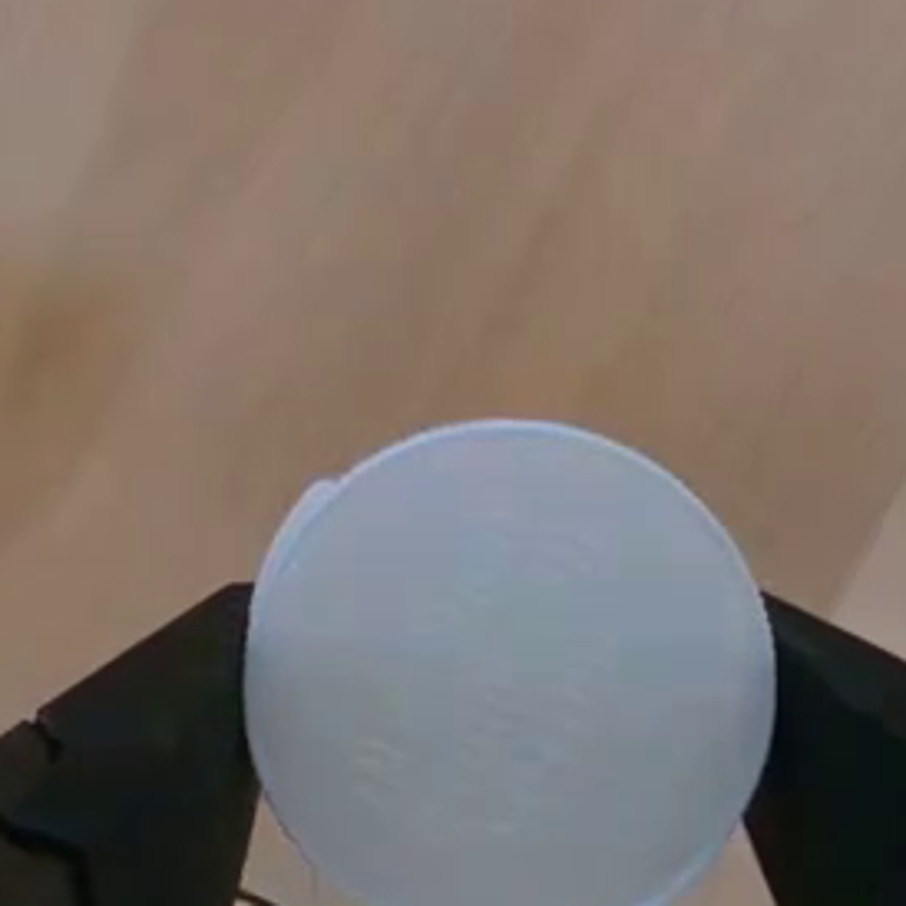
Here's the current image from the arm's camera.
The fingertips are 0.050 m off the floor.
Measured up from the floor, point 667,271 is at 0.000 m.
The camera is 0.155 m above the floor.
